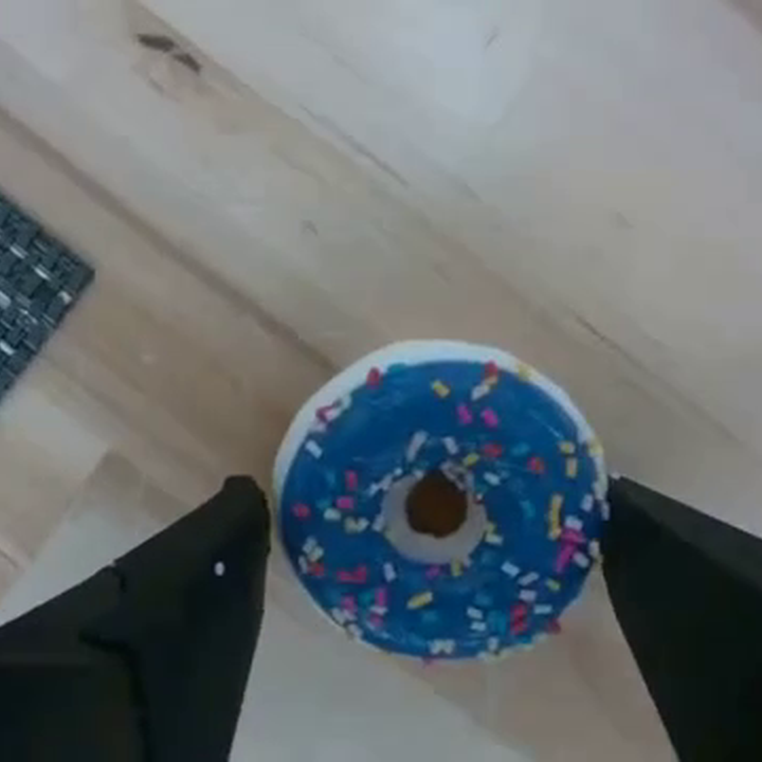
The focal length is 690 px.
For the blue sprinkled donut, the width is 5cm.
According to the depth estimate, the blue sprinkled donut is 9cm from the camera.
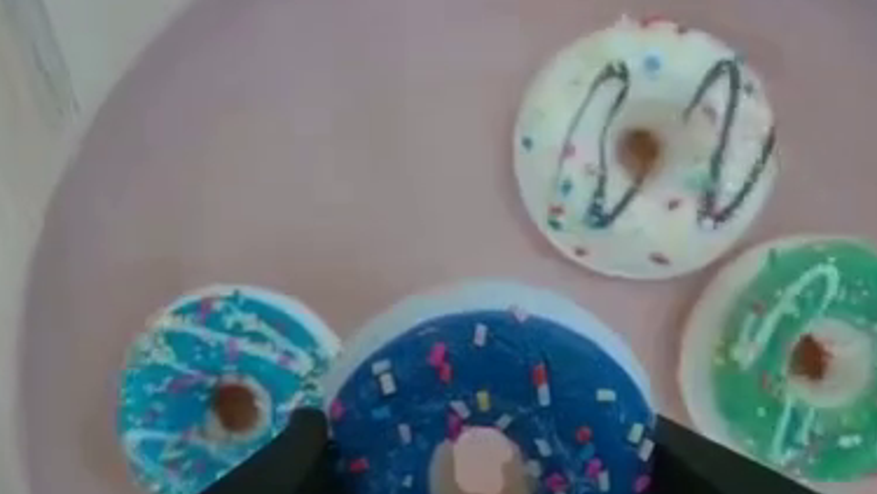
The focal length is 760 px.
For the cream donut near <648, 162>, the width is 5cm.
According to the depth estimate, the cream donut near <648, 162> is 14cm from the camera.
